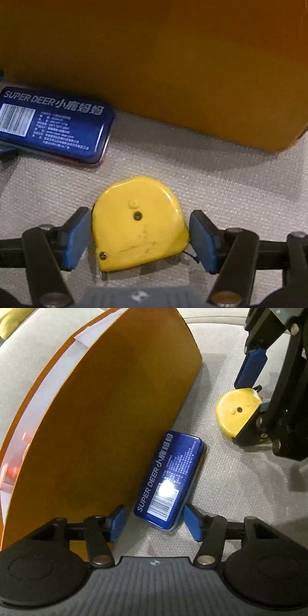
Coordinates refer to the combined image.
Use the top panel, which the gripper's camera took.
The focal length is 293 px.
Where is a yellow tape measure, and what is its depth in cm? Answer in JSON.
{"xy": [141, 223], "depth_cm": 12.8}
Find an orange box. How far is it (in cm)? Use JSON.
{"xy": [146, 48], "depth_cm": 12.6}
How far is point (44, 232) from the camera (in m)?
0.09
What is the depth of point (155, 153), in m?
0.17
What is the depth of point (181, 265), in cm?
14.5
